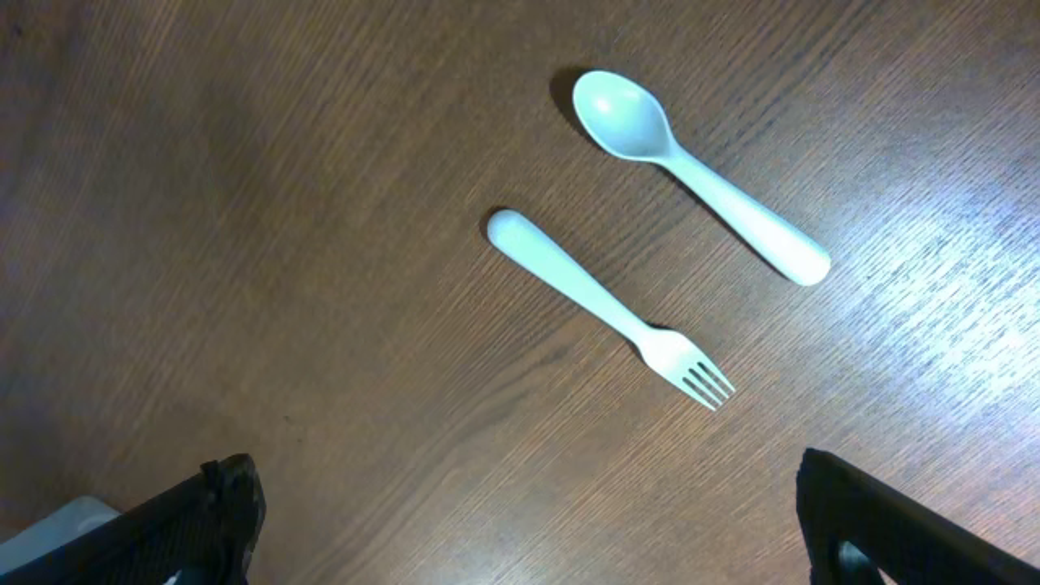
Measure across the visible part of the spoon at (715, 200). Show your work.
Physical size ≈ 15.9 cm
Endpoints: (580, 78), (809, 285)
Size in pixels = sqrt((809 - 580)^2 + (285 - 78)^2) = 309 px
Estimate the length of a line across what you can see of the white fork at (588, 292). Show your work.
Physical size ≈ 16.8 cm
Endpoints: (491, 219), (727, 397)
Size in pixels = sqrt((727 - 491)^2 + (397 - 219)^2) = 296 px
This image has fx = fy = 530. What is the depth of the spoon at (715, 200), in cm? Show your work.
Distance from the camera = focal length * physical size / size in pixels = 530 * 15.9 / 309 = 27.3 cm
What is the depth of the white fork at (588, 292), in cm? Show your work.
Distance from the camera = focal length * physical size / size in pixels = 530 * 16.8 / 296 = 30.1 cm
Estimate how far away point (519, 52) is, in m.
0.265
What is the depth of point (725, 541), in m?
0.329
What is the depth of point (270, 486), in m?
0.353
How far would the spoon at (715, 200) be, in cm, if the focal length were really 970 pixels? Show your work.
Distance from the camera = focal length * physical size / size in pixels = 970 * 15.9 / 309 = 49.9 cm
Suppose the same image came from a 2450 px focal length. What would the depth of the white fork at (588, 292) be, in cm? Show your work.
Distance from the camera = focal length * physical size / size in pixels = 2450 * 16.8 / 296 = 139.1 cm
